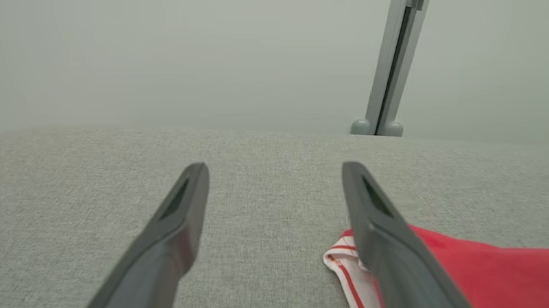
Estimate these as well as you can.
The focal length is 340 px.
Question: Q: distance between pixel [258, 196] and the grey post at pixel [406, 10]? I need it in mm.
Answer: 536 millimeters

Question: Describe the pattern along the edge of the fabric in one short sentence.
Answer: The edge is white with red stripes running along it.

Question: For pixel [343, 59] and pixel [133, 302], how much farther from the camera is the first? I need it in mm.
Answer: 604 millimeters

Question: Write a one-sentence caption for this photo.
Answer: A gripper hovers over a grey surface with a piece of red and white fabric at the lower right and a metal post at the far edge.

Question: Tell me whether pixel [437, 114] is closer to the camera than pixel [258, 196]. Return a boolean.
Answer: false

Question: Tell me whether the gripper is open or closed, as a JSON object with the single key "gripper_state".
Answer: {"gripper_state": "open"}

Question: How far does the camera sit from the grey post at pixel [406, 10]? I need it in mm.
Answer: 625 millimeters

